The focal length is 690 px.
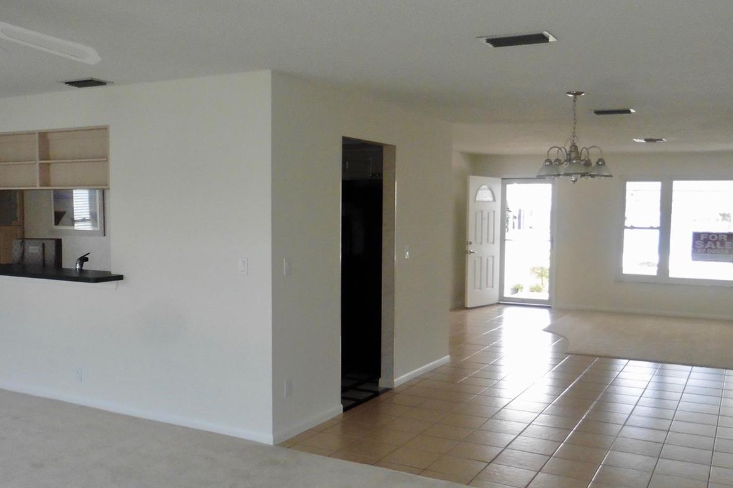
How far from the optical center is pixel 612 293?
10252 millimetres

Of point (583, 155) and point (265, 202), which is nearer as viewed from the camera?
point (265, 202)

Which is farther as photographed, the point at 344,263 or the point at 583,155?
the point at 583,155

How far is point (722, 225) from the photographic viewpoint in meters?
9.64

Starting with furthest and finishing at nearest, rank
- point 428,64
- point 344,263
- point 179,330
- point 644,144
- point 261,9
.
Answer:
point 644,144 > point 344,263 > point 179,330 > point 428,64 > point 261,9

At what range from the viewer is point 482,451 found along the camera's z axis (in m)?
4.18

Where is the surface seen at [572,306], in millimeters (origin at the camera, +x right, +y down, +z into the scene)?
(3138, 953, 10494)

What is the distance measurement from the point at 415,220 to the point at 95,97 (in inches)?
106

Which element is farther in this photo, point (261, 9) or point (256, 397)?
point (256, 397)

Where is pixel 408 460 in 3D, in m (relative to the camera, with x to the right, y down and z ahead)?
(0.25, 1.27, 4.03)

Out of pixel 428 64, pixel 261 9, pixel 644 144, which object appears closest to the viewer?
pixel 261 9

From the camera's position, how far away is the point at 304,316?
14.9 feet

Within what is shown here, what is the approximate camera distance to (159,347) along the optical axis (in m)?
4.69

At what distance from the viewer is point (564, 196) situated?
10.5 m

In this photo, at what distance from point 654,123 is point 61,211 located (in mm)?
5277

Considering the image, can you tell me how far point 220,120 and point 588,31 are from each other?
7.47 ft

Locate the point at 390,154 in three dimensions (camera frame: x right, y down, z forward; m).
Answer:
(0.19, -0.72, 5.57)

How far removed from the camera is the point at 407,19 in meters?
2.98

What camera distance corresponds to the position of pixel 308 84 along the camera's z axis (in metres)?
4.49

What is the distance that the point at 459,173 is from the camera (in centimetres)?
1052

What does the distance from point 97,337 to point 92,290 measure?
34 cm

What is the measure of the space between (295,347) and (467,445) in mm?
1258

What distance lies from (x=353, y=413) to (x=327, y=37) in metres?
2.75
